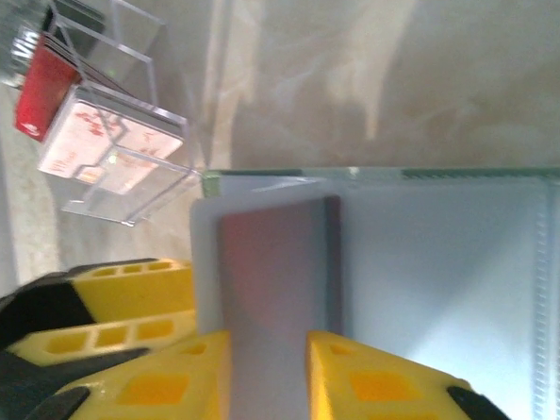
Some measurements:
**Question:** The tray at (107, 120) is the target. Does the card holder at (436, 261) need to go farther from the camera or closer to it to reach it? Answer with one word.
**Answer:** farther

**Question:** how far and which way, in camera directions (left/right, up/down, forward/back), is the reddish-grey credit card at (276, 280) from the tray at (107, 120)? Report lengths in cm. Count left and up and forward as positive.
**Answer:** [-8.1, -6.4, -7.1]

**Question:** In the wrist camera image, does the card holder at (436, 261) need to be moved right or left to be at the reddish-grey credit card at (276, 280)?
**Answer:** left

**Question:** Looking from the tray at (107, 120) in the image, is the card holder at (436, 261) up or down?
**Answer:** down

